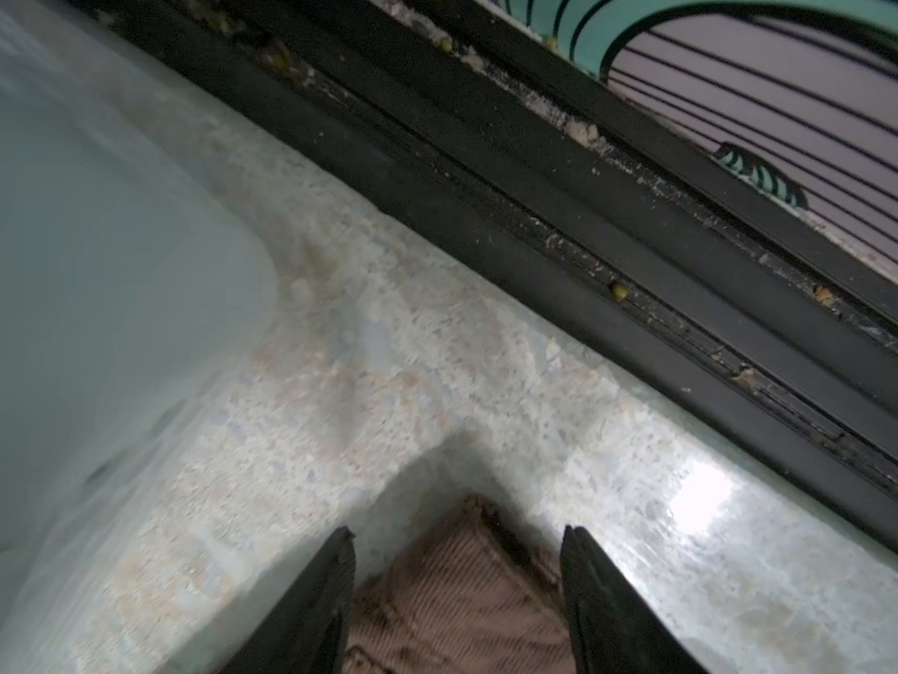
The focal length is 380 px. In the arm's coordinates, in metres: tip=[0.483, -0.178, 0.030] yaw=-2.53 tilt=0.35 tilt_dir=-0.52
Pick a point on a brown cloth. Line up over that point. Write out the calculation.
Brown cloth: pixel (462, 609)
Spot straight below the gripper: (454, 532)
Error right in the picture ≈ 0.002 m
Error up in the picture ≈ -0.020 m
Picture right, in the arm's axes = (cos(yaw), sin(yaw)) = (cos(-2.53), sin(-2.53)) = (-0.819, -0.574)
Picture up, in the arm's axes = (-sin(yaw), cos(yaw)) = (0.574, -0.819)
Move = error right · picture right + error up · picture up = 0.002 · (-0.819, -0.574) + (-0.020) · (0.574, -0.819) = (-0.013, 0.015) m
Goal = tip + move = (0.483, -0.178) + (-0.013, 0.015) = (0.470, -0.163) m
Length of the move = √((-0.013)² + 0.015²) = 0.01985 m
Lined up before the move (within 0.02 m)? 0.01985 < 0.02, so yes
